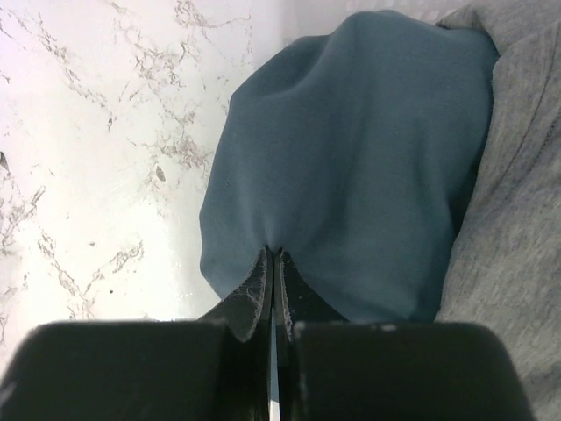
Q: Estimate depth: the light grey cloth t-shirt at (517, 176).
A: Approx. 13.2cm.
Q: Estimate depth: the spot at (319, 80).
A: Approx. 14.7cm.
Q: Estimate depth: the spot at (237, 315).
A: Approx. 8.1cm.
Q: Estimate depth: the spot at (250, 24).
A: Approx. 25.4cm.
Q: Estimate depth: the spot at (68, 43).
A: Approx. 25.9cm.
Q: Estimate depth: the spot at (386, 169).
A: Approx. 14.8cm.
